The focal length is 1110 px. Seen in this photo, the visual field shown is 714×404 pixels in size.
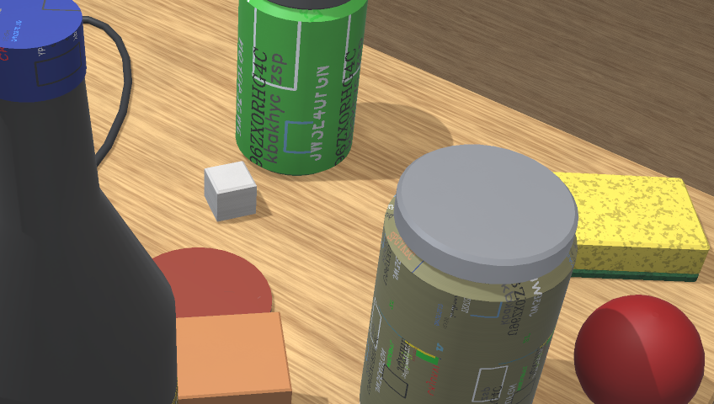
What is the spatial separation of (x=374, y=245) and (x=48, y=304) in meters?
0.366

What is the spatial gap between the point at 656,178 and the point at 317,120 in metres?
0.221

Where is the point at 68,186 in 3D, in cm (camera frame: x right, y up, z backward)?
(-8.3, 0.4, -31.9)

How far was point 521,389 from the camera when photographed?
0.526m

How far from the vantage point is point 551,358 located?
2.052 ft

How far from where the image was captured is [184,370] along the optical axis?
51.7cm

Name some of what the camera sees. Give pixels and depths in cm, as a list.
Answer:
- sponge (636, 228): 67.1 cm
- block (230, 191): 67.2 cm
- jar (469, 279): 47.1 cm
- ball (639, 353): 55.4 cm

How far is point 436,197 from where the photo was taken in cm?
49.1

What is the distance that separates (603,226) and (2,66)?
454mm

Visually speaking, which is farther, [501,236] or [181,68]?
[181,68]

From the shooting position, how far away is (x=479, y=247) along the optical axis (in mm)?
468

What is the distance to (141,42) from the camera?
829 mm

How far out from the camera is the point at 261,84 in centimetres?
68.0

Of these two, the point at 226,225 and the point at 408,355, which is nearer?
the point at 408,355

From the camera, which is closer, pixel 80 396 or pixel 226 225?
pixel 80 396

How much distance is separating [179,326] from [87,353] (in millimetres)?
197

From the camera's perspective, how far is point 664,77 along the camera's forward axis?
2.124 meters

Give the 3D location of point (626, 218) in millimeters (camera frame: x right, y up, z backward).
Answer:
(165, -10, -677)
